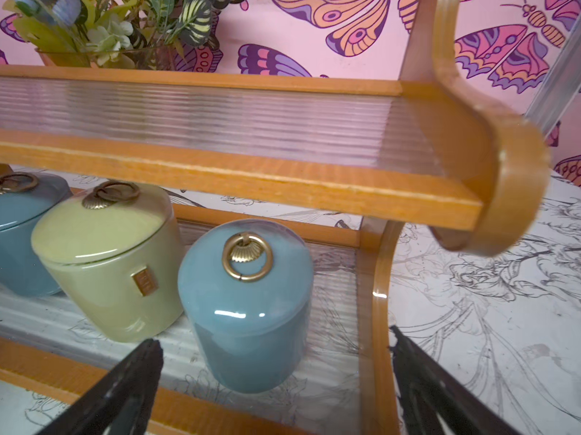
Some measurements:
- How far left/right, up/down and in/out from the fingertips is the yellow-green canister at (109, 260)?
A: 9.7cm to the right, then 0.2cm up, then 5.3cm forward
B: 9.7cm to the left, then 0.2cm up, then 5.3cm forward
- B
- Fingertips to the blue-grey canister at (244, 301), what's the distance?
A: 0.7cm
B: 3.1cm
C: 1.8cm
D: 1.1cm
- B
